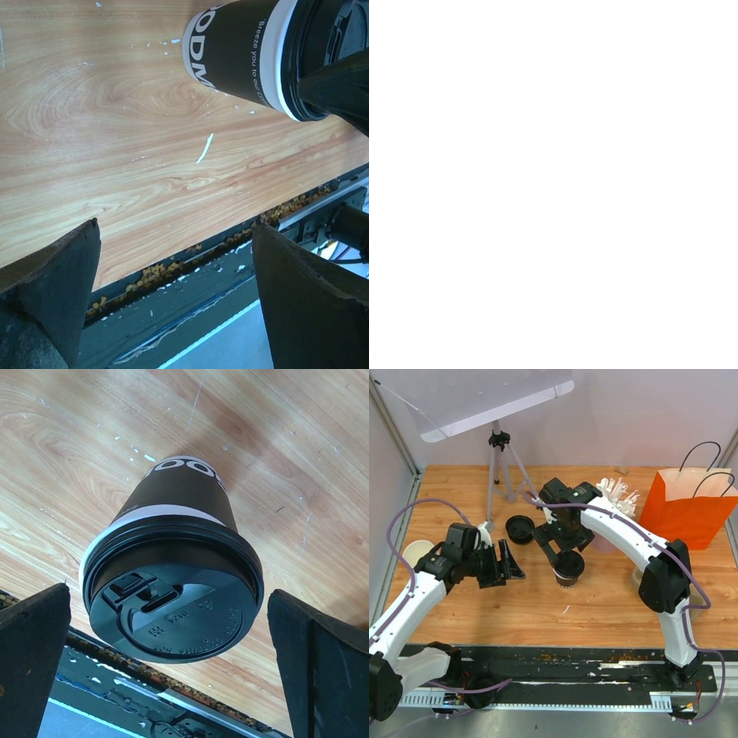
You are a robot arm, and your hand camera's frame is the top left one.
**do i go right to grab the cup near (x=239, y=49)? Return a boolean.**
True

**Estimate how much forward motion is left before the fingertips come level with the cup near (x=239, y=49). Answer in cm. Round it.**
The cup near (x=239, y=49) is 13cm ahead.

